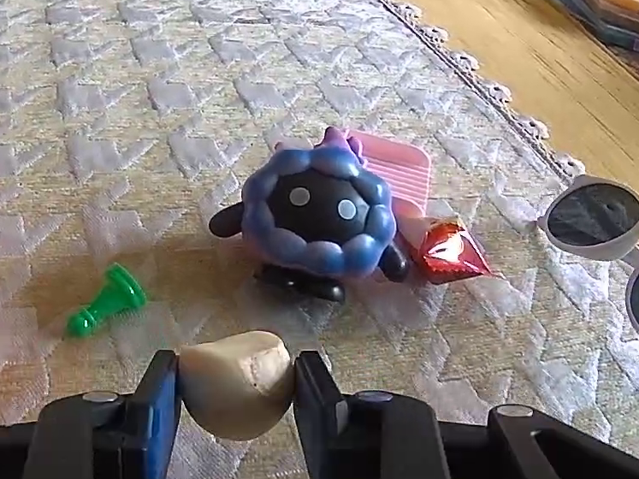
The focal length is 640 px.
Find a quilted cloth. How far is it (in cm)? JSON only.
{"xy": [2, 120], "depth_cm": 27.2}
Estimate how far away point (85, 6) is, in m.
0.366
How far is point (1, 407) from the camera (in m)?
0.171
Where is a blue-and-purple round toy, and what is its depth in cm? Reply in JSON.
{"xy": [316, 216], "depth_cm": 19.1}
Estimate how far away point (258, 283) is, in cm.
22.0
